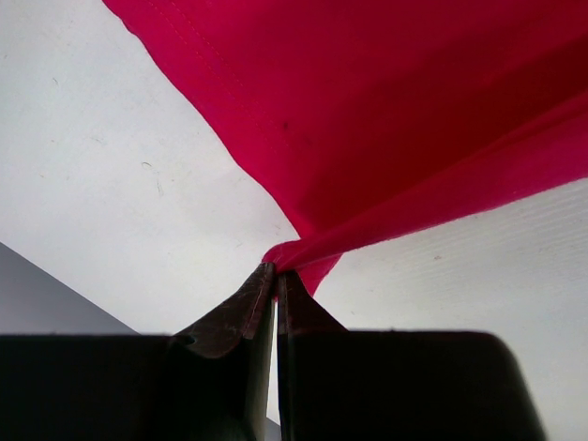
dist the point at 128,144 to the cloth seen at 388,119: 12.7 cm
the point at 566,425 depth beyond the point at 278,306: 17.0 cm
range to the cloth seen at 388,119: 13.8 cm
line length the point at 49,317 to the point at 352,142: 35.1 cm
